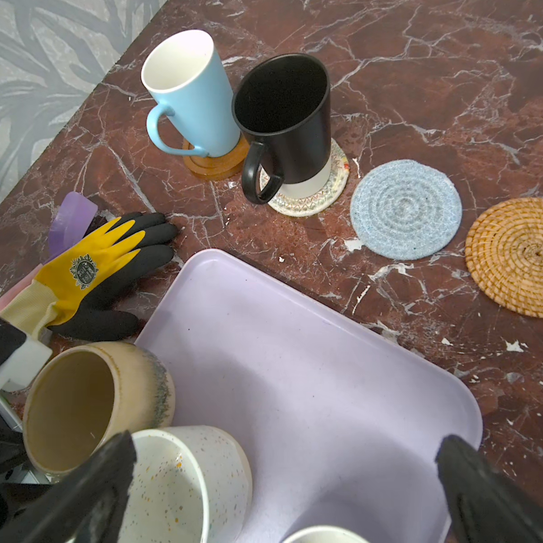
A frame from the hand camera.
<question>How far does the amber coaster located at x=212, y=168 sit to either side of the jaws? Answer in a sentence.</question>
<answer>Measured sideways from the fingers, the position of the amber coaster located at x=212, y=168 is 8 cm to the left.</answer>
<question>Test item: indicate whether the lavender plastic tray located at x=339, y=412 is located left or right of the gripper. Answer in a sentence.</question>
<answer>To grasp the lavender plastic tray, the jaws have to slide right.</answer>
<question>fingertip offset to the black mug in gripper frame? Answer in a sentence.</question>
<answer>In the end effector's own frame, reaching the black mug takes a move of 1 cm to the right, 8 cm up and 30 cm forward.</answer>
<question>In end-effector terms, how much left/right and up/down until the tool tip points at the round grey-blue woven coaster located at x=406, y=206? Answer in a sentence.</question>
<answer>To face the round grey-blue woven coaster located at x=406, y=206 head-on, the hand should translate 13 cm to the right and 0 cm up.</answer>
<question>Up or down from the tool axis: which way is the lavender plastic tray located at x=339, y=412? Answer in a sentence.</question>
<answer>To aim directly at the lavender plastic tray located at x=339, y=412, the end effector must shift, in its own frame, down.</answer>
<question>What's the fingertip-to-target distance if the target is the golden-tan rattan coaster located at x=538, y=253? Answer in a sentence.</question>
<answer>Measured from the fingertips, the golden-tan rattan coaster located at x=538, y=253 is 29 cm away.</answer>
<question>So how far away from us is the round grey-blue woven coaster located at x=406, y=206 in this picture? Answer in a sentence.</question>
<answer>The distance from the camera to the round grey-blue woven coaster located at x=406, y=206 comes out to 31 cm.</answer>
